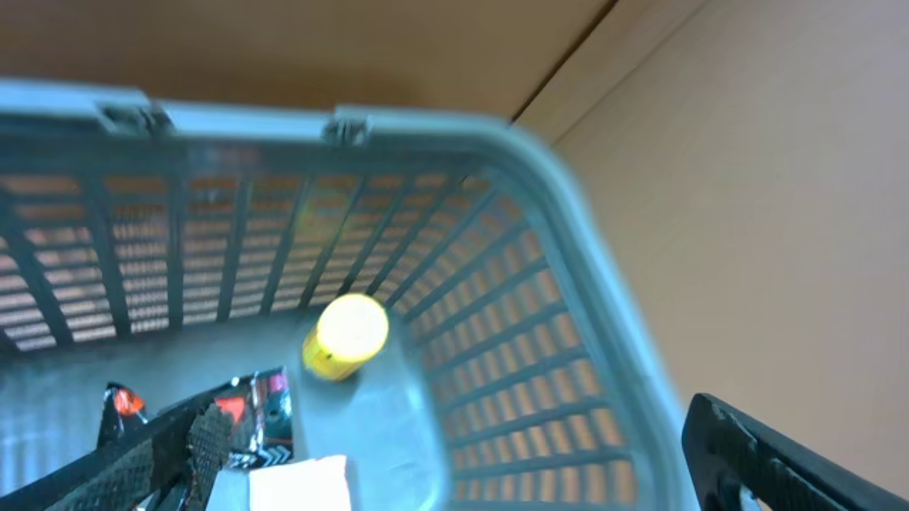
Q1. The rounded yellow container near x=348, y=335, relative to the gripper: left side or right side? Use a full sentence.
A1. With respect to the fingers, the rounded yellow container near x=348, y=335 is located on the left.

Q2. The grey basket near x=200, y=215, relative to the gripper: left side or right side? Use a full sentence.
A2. With respect to the fingers, the grey basket near x=200, y=215 is located on the left.

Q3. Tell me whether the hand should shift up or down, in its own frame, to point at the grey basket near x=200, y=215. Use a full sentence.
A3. In the end effector's frame, the vertical direction toward the grey basket near x=200, y=215 is down.

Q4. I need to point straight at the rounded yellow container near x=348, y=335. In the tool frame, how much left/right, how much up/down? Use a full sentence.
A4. Aligning the claw with the rounded yellow container near x=348, y=335 in the gripper frame takes 9.1 cm left and 16.1 cm down.

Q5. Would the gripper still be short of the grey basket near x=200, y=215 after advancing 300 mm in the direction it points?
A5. no

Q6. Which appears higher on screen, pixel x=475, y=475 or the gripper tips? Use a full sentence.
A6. In the shot, the gripper tips appear higher than pixel x=475, y=475.

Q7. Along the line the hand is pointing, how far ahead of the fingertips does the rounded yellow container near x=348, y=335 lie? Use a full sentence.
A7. The forward distance from the fingertips along the gripper's pointing direction to the rounded yellow container near x=348, y=335 is 25.1 cm.

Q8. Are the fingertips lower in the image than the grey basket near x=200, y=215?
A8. Yes.

